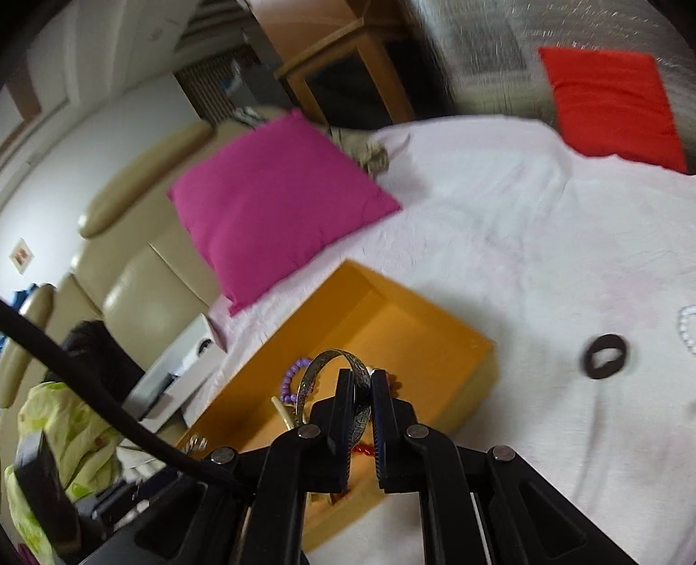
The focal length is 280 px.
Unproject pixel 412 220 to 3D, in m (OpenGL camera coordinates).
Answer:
(0.111, 0.108, -0.468)

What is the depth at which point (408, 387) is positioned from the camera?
241mm

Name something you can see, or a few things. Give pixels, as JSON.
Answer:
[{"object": "silver bangle", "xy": [329, 370]}]

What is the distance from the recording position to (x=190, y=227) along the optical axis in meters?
0.503

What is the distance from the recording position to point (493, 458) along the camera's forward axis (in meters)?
0.058

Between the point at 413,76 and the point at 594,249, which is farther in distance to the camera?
the point at 413,76

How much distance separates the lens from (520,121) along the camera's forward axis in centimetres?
46.9

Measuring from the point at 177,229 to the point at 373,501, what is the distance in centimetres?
65.0

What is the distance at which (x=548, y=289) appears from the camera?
243mm

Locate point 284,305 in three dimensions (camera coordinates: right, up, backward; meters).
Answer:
(-0.106, -0.038, -0.458)

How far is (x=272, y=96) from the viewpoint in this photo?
3.468 meters

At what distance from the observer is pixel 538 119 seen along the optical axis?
65.5cm

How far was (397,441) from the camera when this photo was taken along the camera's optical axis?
7.3cm

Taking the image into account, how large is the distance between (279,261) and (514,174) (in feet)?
1.506

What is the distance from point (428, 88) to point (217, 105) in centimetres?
415.6

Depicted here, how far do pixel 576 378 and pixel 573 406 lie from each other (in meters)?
0.026

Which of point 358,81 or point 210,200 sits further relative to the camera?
point 358,81

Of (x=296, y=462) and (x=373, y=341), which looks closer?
(x=296, y=462)
